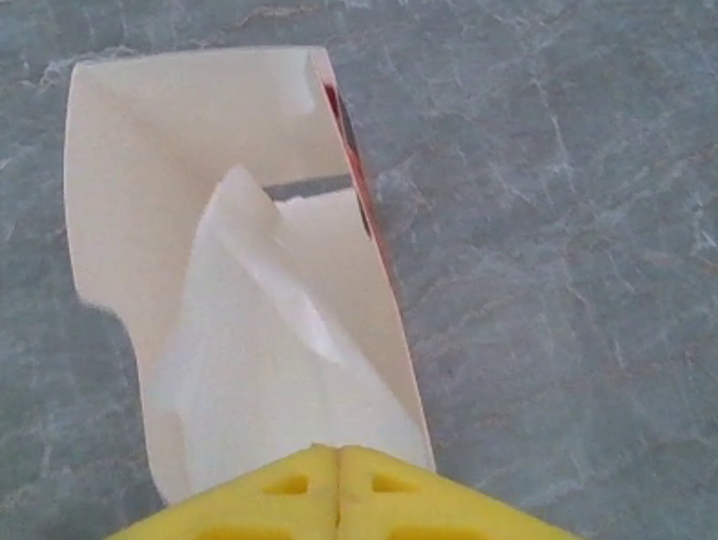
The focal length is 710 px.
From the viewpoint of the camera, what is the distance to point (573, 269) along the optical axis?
0.892 ft

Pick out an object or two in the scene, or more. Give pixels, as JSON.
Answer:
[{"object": "white coffee filter", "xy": [274, 331]}]

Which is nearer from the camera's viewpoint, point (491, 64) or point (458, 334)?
point (458, 334)

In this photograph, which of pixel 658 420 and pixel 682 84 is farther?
pixel 682 84

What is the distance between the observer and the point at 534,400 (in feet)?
0.861

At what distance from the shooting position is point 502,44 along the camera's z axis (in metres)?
0.288

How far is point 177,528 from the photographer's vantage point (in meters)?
0.072

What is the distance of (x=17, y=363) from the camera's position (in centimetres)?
25.7

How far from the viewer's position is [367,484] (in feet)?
0.267

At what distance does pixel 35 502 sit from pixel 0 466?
0.059 feet

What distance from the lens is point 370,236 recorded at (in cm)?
26.5

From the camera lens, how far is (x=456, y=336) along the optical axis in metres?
0.265

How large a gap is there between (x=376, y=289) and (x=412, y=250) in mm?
20

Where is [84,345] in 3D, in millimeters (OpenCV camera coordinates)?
(-100, 27, 259)

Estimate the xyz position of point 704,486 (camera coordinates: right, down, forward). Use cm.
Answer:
(12.2, 7.6, 26.0)

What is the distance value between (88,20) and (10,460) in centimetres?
17.2

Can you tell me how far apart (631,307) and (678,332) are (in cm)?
1.9
